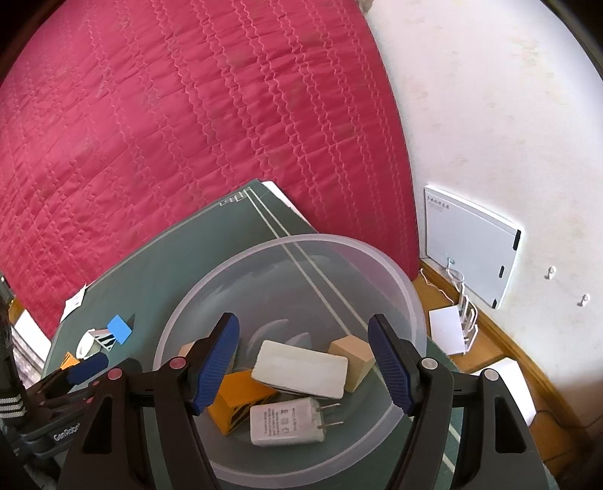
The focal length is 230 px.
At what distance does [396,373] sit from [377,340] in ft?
0.08

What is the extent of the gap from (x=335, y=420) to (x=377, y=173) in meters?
0.72

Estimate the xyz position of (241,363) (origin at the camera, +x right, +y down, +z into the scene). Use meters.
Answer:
(-0.052, 0.093, 0.180)

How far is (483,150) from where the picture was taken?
424 mm

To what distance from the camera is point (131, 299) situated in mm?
336

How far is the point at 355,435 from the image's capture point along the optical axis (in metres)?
0.11

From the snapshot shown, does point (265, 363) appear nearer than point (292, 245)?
Yes

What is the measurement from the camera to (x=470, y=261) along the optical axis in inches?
25.73

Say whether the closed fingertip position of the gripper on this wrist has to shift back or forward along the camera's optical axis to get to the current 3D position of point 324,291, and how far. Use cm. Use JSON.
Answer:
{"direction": "forward", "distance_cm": 8.7}

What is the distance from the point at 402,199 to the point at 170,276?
2.545 ft

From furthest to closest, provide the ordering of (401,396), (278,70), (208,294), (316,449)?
(278,70), (208,294), (316,449), (401,396)

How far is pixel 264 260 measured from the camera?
0.25m

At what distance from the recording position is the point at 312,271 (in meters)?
0.24

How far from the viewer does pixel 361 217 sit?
0.75 metres

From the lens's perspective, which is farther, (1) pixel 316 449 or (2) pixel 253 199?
(2) pixel 253 199

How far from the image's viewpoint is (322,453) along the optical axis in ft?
0.34

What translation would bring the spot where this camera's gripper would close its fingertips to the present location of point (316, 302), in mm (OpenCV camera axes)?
(12, 6, 82)

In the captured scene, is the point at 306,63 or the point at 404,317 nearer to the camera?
the point at 404,317

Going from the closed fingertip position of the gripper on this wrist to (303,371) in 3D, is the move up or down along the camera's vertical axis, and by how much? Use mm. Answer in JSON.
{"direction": "down", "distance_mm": 35}

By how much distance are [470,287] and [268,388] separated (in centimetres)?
86.0

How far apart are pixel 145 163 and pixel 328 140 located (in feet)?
1.66

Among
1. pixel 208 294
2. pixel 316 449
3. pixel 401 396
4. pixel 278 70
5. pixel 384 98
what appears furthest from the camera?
pixel 384 98

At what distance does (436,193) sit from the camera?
0.68 m

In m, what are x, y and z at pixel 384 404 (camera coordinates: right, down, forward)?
(0.052, 0.094, 0.119)

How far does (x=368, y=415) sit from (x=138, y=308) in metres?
0.37

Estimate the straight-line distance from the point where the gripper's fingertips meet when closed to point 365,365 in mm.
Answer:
52

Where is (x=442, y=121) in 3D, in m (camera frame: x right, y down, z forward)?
(0.409, -0.389, 0.501)
